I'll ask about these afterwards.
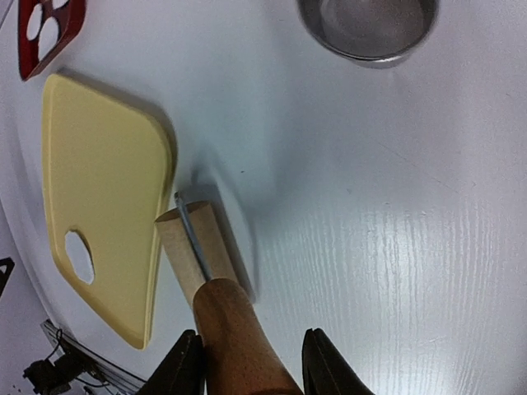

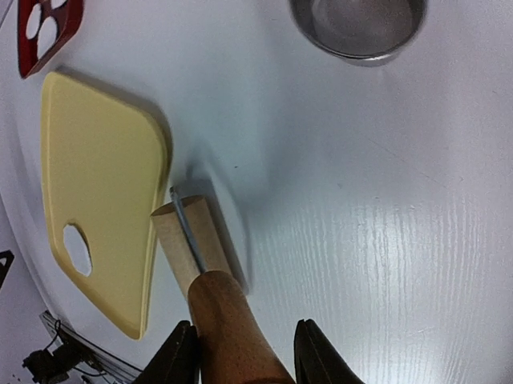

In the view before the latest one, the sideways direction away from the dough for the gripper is right.
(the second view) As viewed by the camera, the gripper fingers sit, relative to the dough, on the right.
